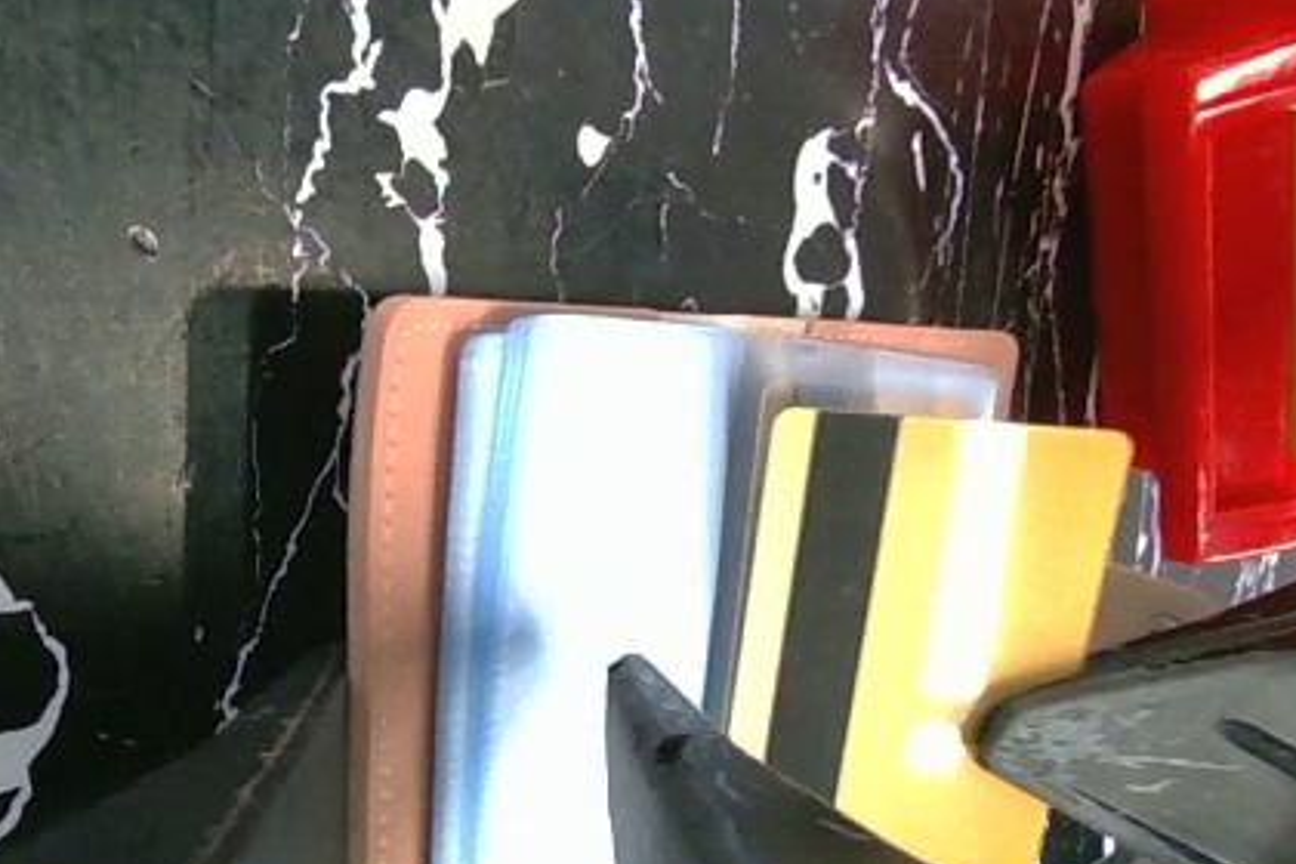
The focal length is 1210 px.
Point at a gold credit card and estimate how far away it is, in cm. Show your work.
Pixel: (927, 550)
Endpoints: (747, 602), (1074, 667)
Apparent size = √((1074 - 747)² + (667 - 602)²) = 333 px
True size ≈ 5.3 cm
Depth = focal length · true size / apparent size = 1210 · 5.3 / 333 = 19.3 cm
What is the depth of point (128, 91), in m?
0.122
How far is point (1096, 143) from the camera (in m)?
0.266
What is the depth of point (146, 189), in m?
0.125
